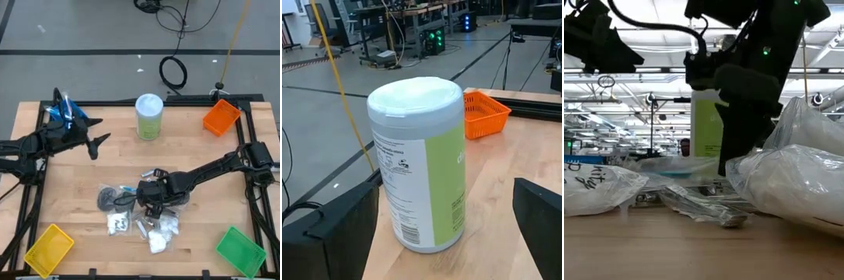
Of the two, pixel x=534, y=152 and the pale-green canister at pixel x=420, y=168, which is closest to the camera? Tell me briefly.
The pale-green canister at pixel x=420, y=168 is nearer.
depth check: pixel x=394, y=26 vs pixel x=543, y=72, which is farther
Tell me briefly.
My answer is pixel x=394, y=26.
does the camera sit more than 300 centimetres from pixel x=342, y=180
no
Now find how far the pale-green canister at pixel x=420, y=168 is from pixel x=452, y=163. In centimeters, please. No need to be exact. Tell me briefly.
roughly 4 centimetres
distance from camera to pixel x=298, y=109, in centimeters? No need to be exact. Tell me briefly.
Approximately 316 centimetres.
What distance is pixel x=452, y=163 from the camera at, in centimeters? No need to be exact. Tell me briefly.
Looks like 28 centimetres.
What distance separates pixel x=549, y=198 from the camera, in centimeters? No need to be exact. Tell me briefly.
Somewhere near 8 centimetres.
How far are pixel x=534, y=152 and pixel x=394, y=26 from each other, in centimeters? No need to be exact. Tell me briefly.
Just about 454 centimetres.
